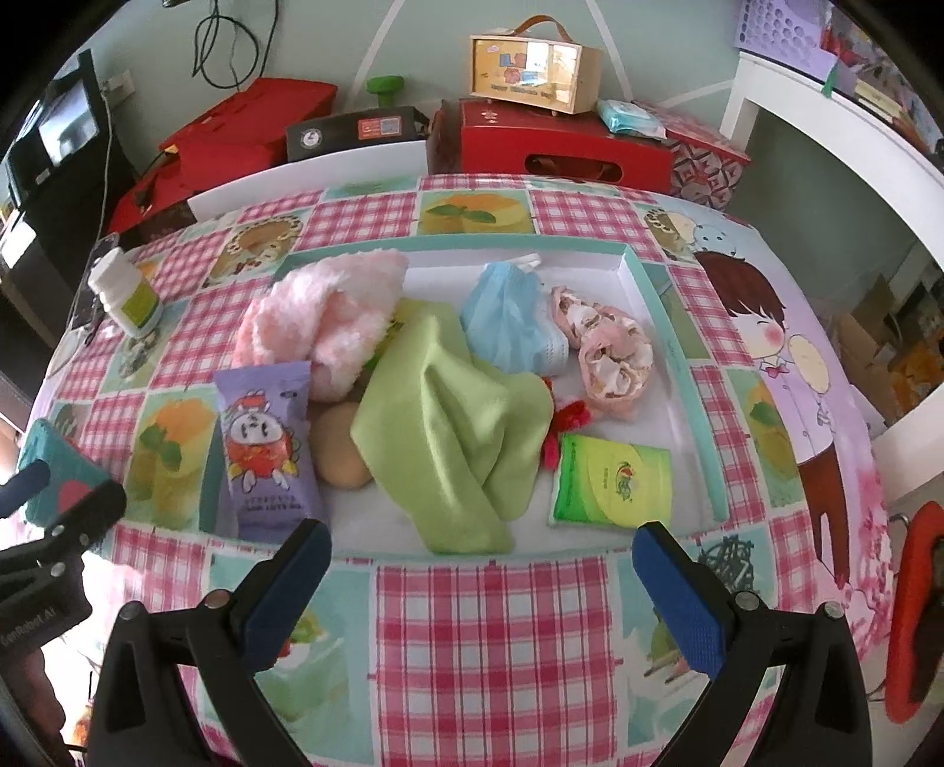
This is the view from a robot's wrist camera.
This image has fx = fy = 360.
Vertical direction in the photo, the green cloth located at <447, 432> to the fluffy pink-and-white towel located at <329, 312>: up.
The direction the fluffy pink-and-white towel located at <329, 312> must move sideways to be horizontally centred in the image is right.
